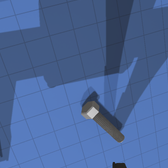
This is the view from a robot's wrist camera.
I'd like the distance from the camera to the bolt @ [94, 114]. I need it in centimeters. Around 10.1 centimeters
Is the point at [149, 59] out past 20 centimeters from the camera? No
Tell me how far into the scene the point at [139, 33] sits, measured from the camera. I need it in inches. Around 4.3 inches
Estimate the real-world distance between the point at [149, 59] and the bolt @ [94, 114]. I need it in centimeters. Around 4.8 centimeters
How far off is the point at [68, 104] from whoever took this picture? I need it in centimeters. Around 10.6 centimeters
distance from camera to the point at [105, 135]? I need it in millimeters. Around 117 millimeters
